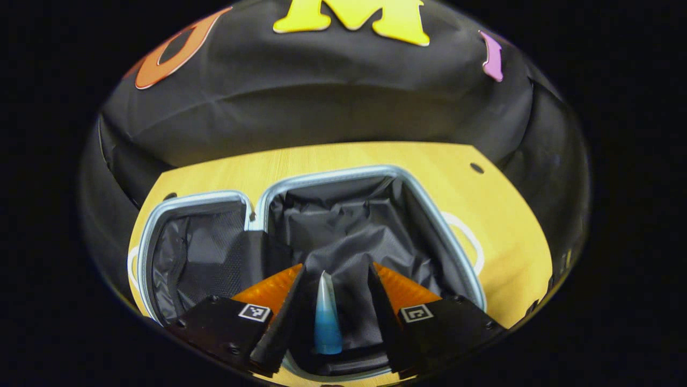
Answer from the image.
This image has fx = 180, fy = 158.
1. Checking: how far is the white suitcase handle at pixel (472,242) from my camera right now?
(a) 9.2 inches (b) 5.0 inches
(a) 9.2 inches
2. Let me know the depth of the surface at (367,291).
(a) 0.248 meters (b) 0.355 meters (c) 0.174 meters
(c) 0.174 meters
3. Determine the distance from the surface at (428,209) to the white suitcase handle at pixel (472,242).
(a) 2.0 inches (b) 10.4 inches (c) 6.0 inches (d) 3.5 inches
(c) 6.0 inches
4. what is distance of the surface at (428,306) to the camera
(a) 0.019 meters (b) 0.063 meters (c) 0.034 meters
(b) 0.063 meters
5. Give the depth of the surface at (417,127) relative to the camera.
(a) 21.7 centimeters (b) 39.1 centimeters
(b) 39.1 centimeters
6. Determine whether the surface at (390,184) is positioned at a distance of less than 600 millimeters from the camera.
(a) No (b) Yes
(b) Yes
